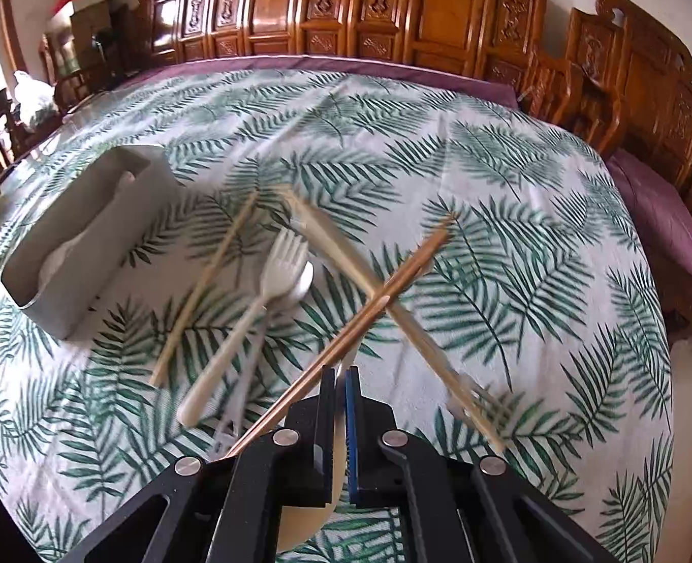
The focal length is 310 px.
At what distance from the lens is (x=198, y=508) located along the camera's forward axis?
2.10 inches

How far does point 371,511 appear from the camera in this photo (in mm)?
136

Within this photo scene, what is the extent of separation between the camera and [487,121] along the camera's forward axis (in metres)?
0.410

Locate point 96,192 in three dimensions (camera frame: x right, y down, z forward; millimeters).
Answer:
(-292, -110, 272)

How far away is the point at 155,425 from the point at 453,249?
256 millimetres

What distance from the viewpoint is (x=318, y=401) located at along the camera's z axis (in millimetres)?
95

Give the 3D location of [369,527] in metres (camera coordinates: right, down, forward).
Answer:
(0.013, 0.132, 0.130)

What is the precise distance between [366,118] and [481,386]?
356 mm

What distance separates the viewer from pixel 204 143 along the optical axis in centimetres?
35.0

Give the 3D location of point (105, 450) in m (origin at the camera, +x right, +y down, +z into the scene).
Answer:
(-0.162, 0.111, 0.141)

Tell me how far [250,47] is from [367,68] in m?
0.627

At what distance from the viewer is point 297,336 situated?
7.81 inches

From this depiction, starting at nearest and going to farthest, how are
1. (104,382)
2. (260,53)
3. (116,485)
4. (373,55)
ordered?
(116,485) < (104,382) < (373,55) < (260,53)

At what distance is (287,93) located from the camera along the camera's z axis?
1.463 feet

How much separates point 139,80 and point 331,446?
1.775 metres

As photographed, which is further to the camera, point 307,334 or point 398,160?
point 398,160

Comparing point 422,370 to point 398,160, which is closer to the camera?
point 422,370

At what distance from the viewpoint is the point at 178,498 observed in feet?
0.166

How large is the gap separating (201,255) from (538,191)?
361mm

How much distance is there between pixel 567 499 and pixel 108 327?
35.9 centimetres

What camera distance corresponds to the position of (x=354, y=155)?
0.323 m

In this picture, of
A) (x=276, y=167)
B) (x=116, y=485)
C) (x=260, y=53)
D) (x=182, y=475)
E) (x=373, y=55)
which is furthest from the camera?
(x=260, y=53)

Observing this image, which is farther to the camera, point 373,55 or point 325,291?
point 373,55
